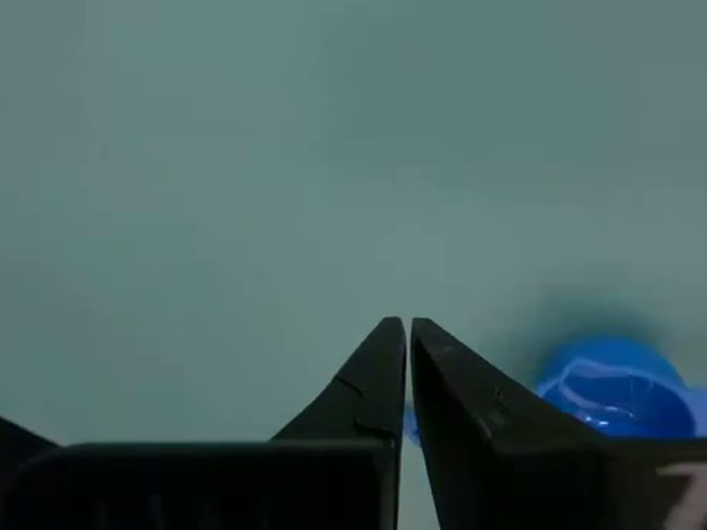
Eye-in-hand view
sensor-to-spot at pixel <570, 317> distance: 20cm
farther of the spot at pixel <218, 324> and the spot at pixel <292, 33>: The spot at pixel <218, 324>
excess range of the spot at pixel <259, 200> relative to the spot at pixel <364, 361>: 13cm
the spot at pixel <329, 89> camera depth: 18cm
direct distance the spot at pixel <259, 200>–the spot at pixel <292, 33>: 7cm
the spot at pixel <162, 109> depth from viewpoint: 20cm
